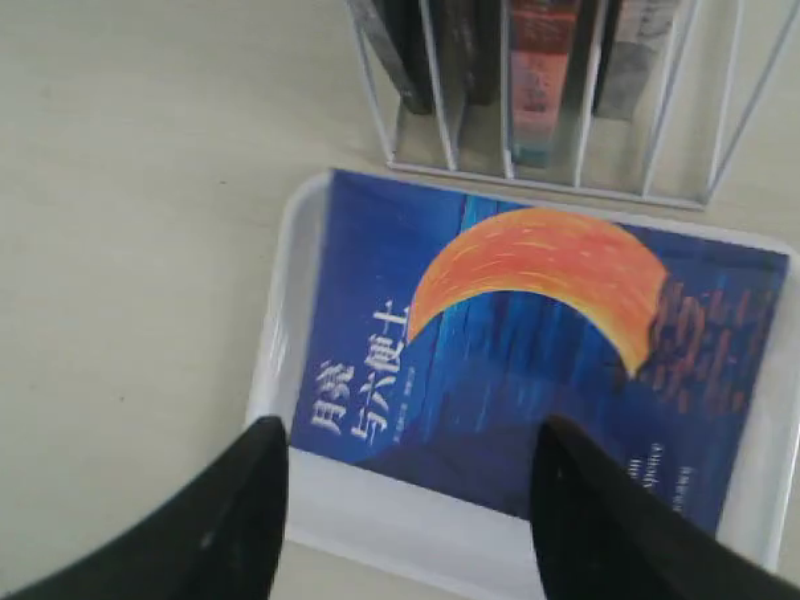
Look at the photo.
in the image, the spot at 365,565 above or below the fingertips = below
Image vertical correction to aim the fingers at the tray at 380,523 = down
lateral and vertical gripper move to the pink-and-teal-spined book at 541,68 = right 40 millimeters and up 65 millimeters
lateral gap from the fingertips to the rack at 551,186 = right 71 millimeters
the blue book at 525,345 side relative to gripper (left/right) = right
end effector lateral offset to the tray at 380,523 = left 16 millimeters
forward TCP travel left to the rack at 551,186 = 224 millimeters
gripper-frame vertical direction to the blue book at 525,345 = down
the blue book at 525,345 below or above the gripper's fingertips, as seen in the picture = above
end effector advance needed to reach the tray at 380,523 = 172 millimeters
